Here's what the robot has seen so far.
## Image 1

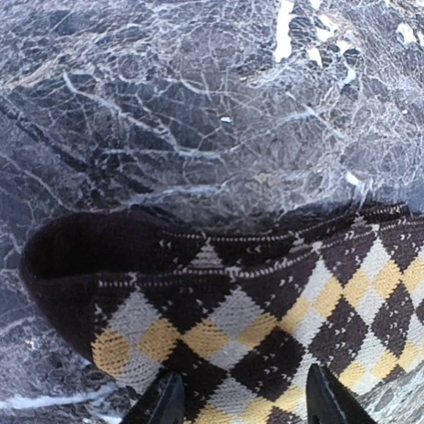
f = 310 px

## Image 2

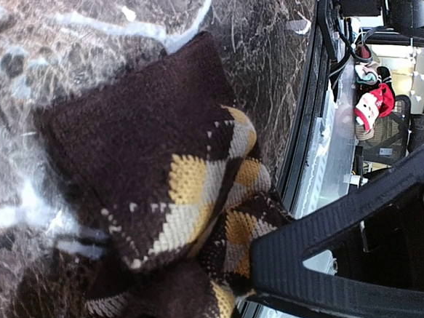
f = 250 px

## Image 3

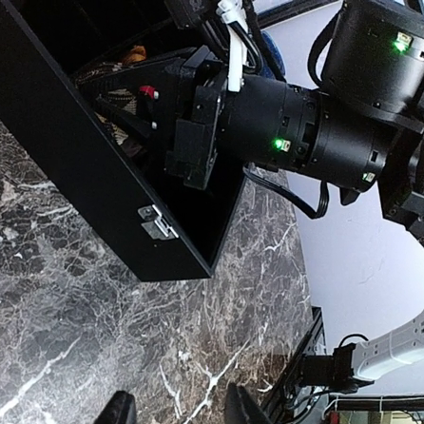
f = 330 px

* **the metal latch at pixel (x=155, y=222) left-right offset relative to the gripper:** 15 millimeters left
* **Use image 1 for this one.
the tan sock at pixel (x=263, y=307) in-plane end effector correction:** 5 millimeters right / 28 millimeters up
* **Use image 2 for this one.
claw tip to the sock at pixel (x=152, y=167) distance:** 68 millimeters
